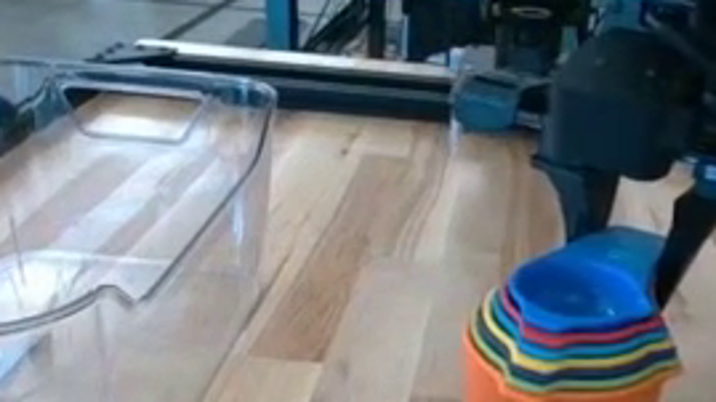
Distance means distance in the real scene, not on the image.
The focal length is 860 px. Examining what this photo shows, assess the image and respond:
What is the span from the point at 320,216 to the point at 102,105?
0.923ft

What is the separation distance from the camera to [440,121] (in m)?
0.758

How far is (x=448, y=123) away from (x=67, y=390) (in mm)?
505

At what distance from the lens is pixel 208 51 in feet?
2.847

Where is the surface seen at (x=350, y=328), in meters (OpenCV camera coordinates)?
(-0.003, 0.066, 0.447)

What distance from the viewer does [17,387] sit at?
274 millimetres

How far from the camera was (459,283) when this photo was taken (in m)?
0.493

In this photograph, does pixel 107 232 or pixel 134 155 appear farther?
pixel 134 155

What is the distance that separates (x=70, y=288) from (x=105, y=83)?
1.060 ft

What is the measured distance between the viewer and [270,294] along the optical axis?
1.575 ft

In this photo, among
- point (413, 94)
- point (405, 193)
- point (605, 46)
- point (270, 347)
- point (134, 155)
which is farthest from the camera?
point (413, 94)

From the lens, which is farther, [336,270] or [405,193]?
[405,193]

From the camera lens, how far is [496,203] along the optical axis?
0.596 m

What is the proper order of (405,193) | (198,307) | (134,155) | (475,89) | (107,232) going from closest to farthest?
(475,89) → (198,307) → (107,232) → (405,193) → (134,155)

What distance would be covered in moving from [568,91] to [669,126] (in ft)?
0.131

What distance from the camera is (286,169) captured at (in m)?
0.653

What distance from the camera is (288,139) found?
0.707m

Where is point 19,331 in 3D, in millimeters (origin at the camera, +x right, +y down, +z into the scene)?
(-90, 36, 248)

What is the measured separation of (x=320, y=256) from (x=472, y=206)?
0.128 metres

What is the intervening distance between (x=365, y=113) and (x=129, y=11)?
3685 millimetres

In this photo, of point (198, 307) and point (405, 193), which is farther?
point (405, 193)

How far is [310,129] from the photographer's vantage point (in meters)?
0.736

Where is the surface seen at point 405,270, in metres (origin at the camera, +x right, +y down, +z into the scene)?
(0.029, 0.041, 0.507)
